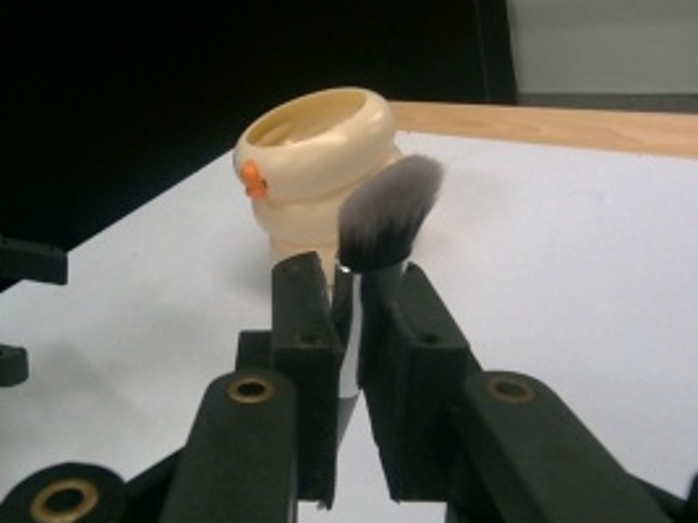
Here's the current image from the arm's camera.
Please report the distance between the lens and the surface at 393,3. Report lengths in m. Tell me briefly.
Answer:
I'd estimate 1.47 m.
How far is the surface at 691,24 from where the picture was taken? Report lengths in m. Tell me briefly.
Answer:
Close to 1.55 m.
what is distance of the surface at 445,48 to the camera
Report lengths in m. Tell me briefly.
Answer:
It's roughly 1.48 m from the lens.
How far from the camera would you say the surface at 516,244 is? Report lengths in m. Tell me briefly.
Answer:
0.35 m or so.
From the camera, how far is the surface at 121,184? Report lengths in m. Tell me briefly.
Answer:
1.26 m from the camera.
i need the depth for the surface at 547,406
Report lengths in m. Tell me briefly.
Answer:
It's 0.07 m away.
